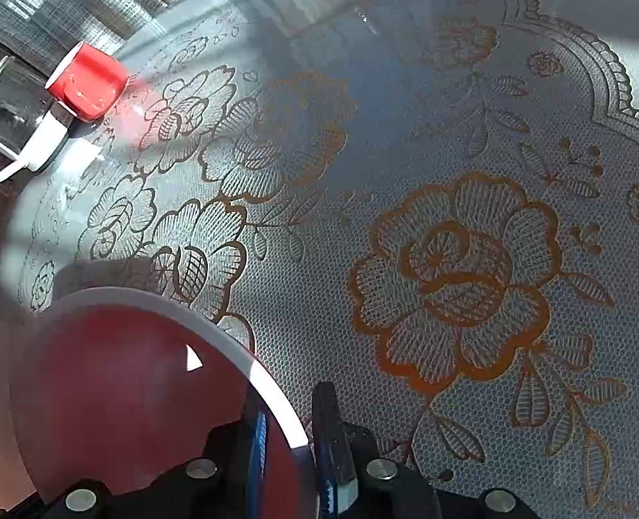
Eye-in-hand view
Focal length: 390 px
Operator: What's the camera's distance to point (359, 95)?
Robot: 21.3 centimeters
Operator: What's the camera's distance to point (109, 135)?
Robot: 37.9 centimeters
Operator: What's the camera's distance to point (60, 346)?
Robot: 11.4 centimeters
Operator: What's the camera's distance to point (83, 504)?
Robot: 5.5 centimeters
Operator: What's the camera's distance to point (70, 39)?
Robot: 69.7 centimeters
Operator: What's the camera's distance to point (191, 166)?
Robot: 26.4 centimeters
